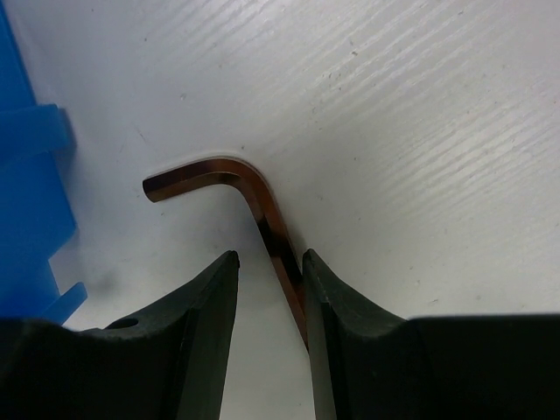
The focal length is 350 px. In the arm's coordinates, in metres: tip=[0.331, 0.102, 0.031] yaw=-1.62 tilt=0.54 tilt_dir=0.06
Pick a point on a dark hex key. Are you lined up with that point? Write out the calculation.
Dark hex key: pixel (262, 210)
Spot straight below the gripper: (270, 253)
Error right in the image ≈ -0.002 m
Error up in the image ≈ 0.020 m
Image right, in the arm's axes = (cos(yaw), sin(yaw)) = (cos(-1.62), sin(-1.62)) = (-0.049, -0.999)
Image up, in the arm's axes = (-sin(yaw), cos(yaw)) = (0.999, -0.049)
Move = error right * image right + error up * image up = -0.002 * (-0.049, -0.999) + 0.020 * (0.999, -0.049) = (0.020, 0.001) m
Target = tip + move = (0.331, 0.102) + (0.020, 0.001) = (0.351, 0.103) m
Distance to move = sqrt(0.020^2 + 0.001^2) = 0.02002 m
Lined up (within 0.02 m)? 0.02002 >= 0.02, so no
